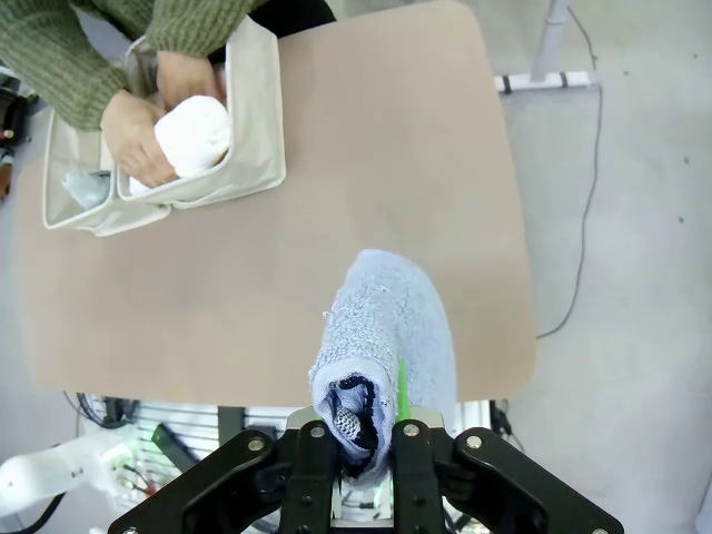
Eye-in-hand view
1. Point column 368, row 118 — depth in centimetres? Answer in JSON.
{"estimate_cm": 54.9}
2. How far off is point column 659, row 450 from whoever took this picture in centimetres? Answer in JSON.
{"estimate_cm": 116.3}
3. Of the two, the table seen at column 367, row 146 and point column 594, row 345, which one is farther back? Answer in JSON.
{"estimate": "point column 594, row 345"}
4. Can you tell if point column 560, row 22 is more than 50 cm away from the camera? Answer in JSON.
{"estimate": true}
